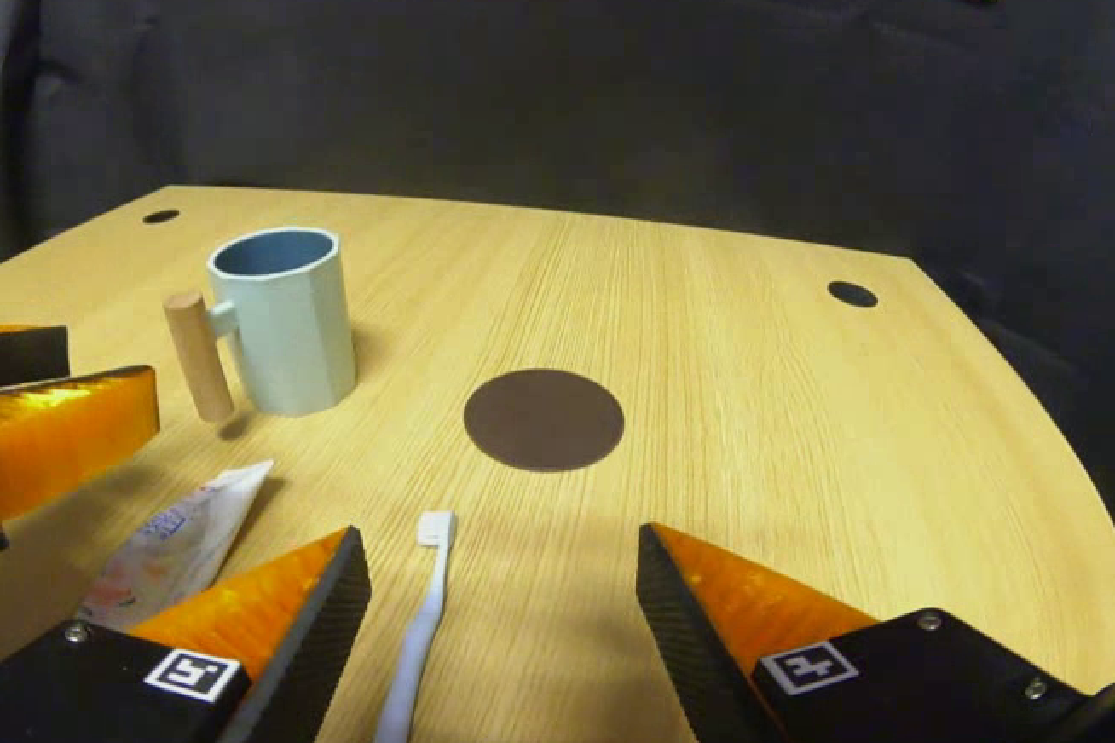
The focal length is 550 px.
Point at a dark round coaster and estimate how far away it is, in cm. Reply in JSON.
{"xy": [543, 420], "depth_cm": 28.0}
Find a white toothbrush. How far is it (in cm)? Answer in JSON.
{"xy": [406, 673], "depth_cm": 14.6}
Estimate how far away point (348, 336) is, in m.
0.291
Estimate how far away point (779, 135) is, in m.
0.485
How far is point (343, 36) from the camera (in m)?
0.571
